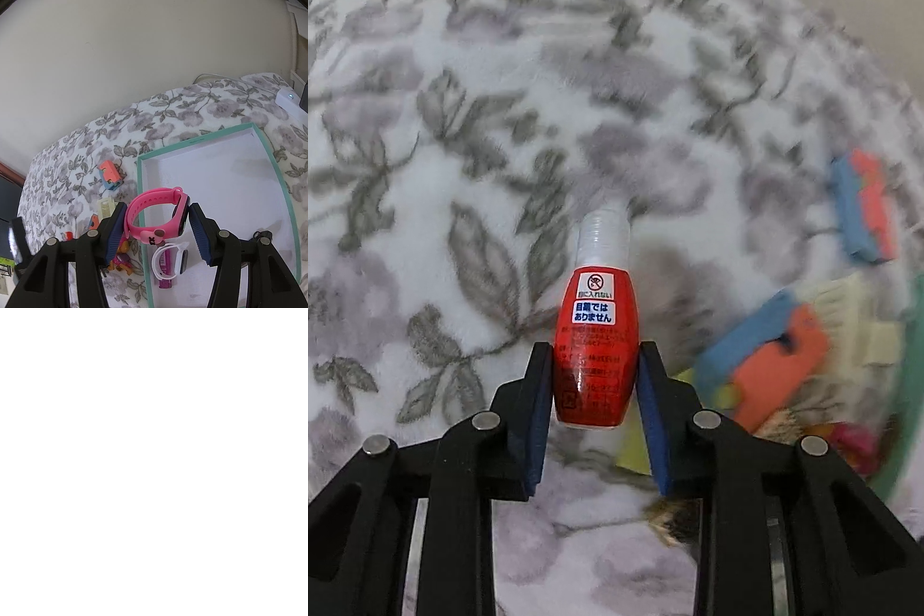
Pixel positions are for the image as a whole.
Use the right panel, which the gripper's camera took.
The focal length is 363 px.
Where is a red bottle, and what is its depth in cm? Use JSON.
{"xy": [594, 345], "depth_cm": 10.8}
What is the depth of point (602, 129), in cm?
17.0
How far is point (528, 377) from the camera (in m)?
0.095
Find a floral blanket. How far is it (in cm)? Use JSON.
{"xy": [358, 150], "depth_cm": 15.0}
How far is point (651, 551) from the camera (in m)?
0.126
